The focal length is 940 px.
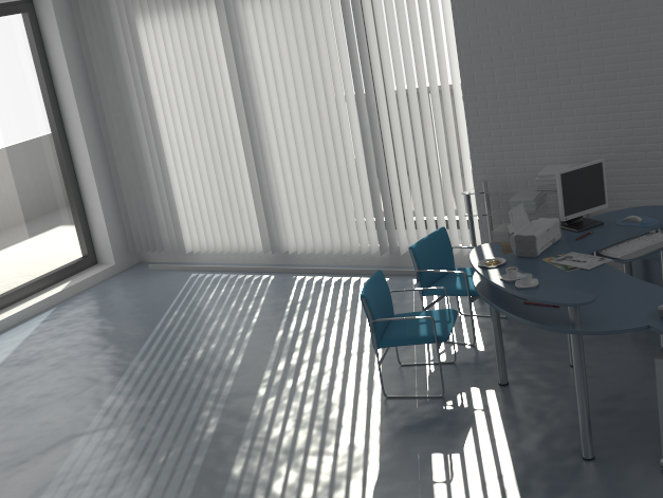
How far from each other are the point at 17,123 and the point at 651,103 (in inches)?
235

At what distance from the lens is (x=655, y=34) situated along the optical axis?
6.71 metres

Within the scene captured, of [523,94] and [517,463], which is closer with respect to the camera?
[517,463]

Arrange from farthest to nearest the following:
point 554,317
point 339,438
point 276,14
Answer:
1. point 276,14
2. point 339,438
3. point 554,317

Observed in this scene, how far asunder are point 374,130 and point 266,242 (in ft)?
5.71

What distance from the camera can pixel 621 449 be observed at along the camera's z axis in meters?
5.01

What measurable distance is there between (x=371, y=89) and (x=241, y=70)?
4.39 ft

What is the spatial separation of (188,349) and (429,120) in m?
2.77

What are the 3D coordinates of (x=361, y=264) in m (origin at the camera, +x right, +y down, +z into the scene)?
(0.27, 0.15, 8.85)

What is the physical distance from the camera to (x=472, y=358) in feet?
21.0

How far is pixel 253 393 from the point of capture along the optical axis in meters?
6.43

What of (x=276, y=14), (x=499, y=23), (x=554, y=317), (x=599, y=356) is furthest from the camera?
(x=276, y=14)

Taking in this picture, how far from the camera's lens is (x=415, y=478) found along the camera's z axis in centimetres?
504

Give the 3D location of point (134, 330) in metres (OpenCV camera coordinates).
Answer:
(-1.73, 0.72, 8.13)

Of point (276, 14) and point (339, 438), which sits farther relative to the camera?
point (276, 14)

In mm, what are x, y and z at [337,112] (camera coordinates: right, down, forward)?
(52, -1191, 8234)

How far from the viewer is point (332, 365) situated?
6.69 m

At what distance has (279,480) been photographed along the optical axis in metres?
5.24

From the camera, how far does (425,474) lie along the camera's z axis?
16.6ft

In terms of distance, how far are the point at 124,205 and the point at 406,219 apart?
3405 mm

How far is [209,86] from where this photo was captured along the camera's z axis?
8924mm

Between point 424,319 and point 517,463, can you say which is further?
point 424,319

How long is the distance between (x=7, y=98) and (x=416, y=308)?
4688mm
